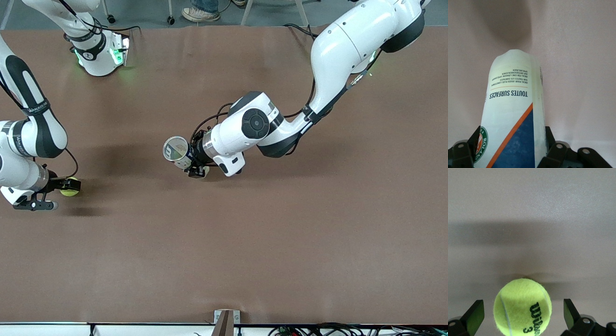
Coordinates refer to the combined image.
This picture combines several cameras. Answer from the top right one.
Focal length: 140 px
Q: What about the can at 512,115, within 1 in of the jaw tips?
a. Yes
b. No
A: b
